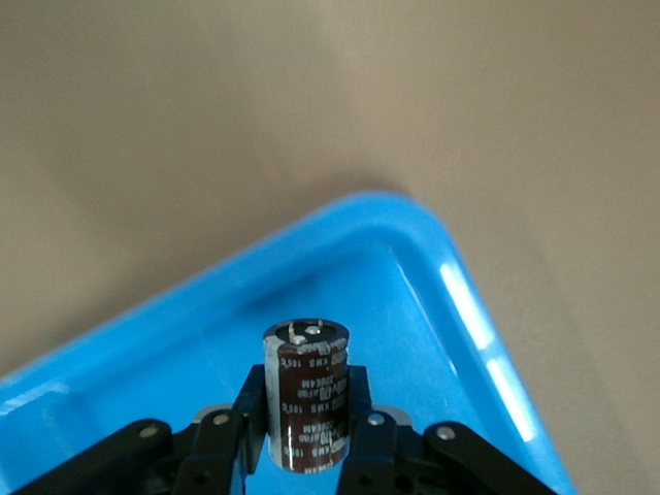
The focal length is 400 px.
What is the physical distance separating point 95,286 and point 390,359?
0.16m

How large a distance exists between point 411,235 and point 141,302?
0.15 metres

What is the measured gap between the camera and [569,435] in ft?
0.69

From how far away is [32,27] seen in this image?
19.8 cm

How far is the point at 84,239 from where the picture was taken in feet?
0.70

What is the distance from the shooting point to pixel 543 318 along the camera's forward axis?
0.20m

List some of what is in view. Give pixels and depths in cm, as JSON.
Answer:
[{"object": "dark brown capacitor", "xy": [306, 397], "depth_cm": 12.8}]

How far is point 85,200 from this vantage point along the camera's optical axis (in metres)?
0.21

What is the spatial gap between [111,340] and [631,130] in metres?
0.26

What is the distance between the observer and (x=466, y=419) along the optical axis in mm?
210

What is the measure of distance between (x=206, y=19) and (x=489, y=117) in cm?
14.4

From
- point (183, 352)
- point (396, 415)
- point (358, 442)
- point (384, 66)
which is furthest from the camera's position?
point (183, 352)

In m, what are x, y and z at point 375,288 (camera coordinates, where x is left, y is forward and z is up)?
(-0.021, 0.201, -0.018)

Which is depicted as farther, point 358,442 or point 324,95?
point 324,95

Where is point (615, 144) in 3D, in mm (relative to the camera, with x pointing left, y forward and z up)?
(-134, 189, 51)

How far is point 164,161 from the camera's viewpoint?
8.01 inches

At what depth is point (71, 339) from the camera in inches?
8.67

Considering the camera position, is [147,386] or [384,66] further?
[147,386]
